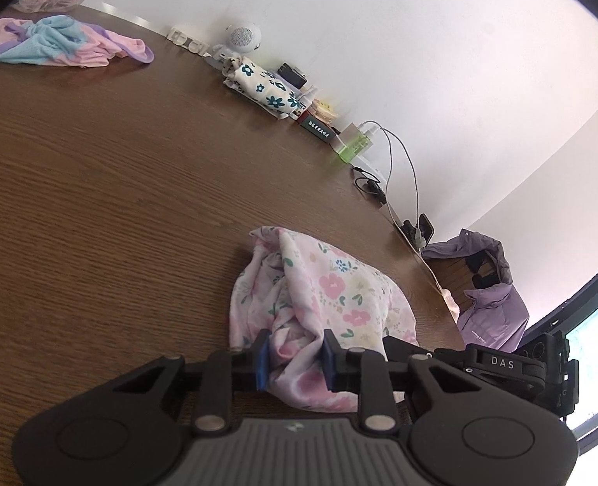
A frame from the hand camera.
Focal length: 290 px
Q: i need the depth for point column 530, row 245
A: ~103.6 centimetres
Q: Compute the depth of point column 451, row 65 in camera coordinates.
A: ~67.6 centimetres
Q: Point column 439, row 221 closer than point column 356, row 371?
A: no
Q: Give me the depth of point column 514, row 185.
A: ~112.8 centimetres
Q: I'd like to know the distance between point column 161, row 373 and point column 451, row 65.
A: ~98.7 centimetres
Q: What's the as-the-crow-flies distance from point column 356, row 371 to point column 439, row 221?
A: ~129.8 centimetres
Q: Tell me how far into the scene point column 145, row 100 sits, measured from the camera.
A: ~25.2 centimetres
